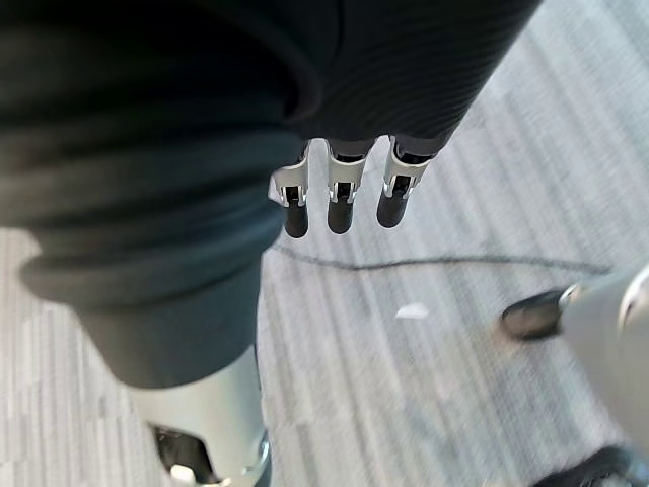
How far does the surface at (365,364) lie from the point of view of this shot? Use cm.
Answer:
57.7cm
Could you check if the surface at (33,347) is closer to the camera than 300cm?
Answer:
yes
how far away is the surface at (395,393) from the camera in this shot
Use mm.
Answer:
552mm
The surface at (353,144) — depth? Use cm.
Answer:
11.1cm
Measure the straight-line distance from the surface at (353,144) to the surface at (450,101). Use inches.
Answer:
1.6in
